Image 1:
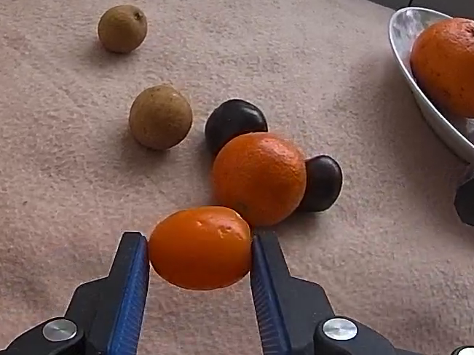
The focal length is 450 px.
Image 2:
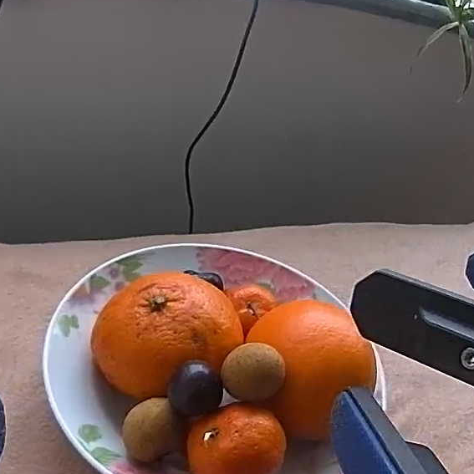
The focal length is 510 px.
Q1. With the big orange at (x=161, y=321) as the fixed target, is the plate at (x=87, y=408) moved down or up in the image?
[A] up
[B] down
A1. [A]

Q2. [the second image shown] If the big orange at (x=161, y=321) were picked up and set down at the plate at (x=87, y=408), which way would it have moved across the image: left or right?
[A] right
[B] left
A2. [B]

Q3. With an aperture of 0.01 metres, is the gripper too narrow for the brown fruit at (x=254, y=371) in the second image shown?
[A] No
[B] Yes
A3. [B]

